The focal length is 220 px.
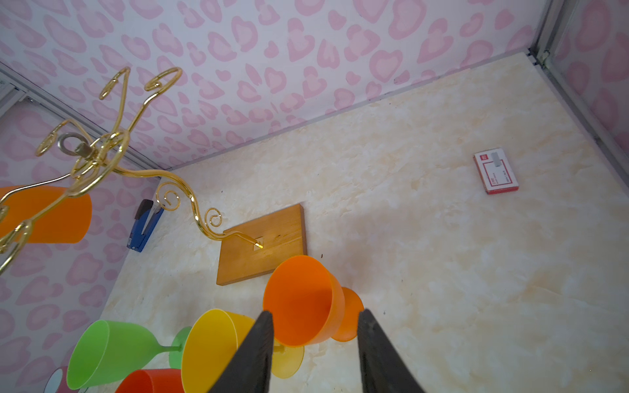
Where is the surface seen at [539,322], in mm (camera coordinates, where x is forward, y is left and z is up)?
(266, -276, -142)

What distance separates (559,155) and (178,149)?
987 millimetres

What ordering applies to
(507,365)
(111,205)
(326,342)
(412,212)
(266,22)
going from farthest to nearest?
1. (111,205)
2. (266,22)
3. (412,212)
4. (326,342)
5. (507,365)

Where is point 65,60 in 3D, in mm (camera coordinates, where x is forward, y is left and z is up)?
(554, 623, 323)

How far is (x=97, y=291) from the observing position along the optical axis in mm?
696

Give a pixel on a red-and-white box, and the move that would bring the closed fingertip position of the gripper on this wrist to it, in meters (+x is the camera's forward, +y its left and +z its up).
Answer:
(496,170), offset (0.256, -0.294, 0.091)

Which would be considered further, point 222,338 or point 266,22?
point 266,22

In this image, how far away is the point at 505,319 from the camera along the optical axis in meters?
0.280

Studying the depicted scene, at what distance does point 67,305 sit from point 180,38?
2.495ft

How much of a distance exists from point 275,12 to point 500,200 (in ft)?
1.708

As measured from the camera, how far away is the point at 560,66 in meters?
0.435

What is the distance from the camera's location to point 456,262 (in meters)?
0.329

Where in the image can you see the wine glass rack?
(92, 153)

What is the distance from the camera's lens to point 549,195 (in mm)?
317

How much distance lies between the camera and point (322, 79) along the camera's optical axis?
1.808 ft

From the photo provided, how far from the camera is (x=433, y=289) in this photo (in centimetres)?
32.6

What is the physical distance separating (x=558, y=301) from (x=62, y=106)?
118.4 cm

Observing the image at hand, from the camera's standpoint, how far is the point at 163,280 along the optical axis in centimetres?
58.4

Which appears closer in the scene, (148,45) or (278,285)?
(278,285)
